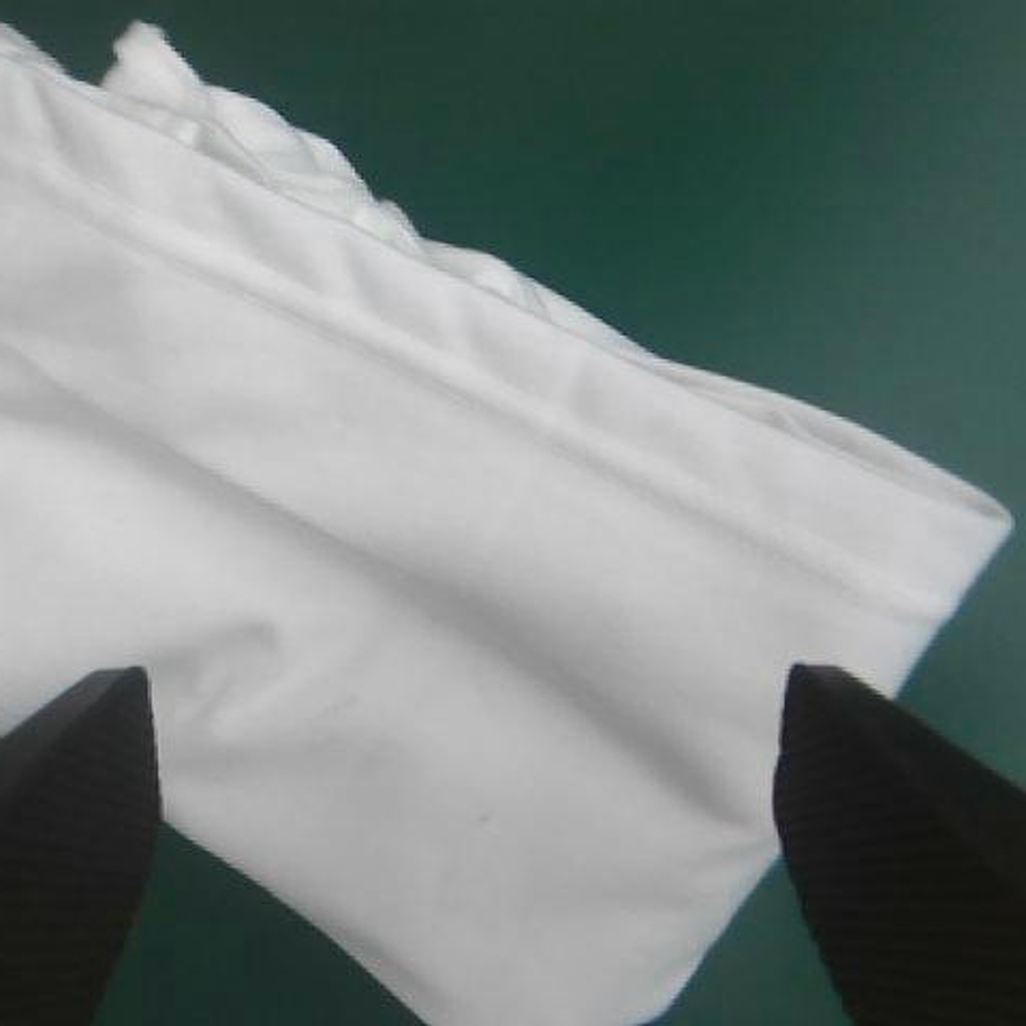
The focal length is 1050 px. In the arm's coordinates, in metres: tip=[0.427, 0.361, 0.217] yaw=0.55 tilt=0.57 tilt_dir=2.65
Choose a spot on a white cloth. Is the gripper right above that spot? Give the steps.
White cloth: pixel (464, 576)
Where the gripper would land: (611, 674)
Offset right in the picture ~ -0.033 m
Offset up in the picture ~ 0.020 m
Picture right, in the arm's axes = (cos(yaw), sin(yaw)) = (cos(0.55), sin(0.55)) = (0.853, 0.523)
Picture up, in the arm's axes = (-sin(yaw), cos(yaw)) = (-0.523, 0.853)
Move = offset right * picture right + offset up * picture up = -0.033 * (0.853, 0.523) + 0.020 * (-0.523, 0.853) = (-0.039, 0.000) m
Target = tip + move = (0.427, 0.361) + (-0.039, 0.000) = (0.388, 0.361) m
Distance to move = sqrt((-0.039)**2 + 0.000**2) = 0.039 m
Lined up (within 0.02 m)? 0.039 >= 0.02, so no
